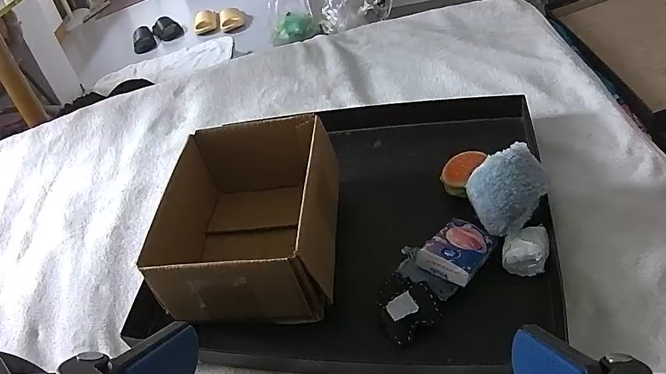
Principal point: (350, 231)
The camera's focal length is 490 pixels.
**Question:** In mm, what is the displacement from the camera's optical center to the fluffy light-blue plush? Use the axes x right, y up, z backward.
**Answer:** (122, 20, -383)

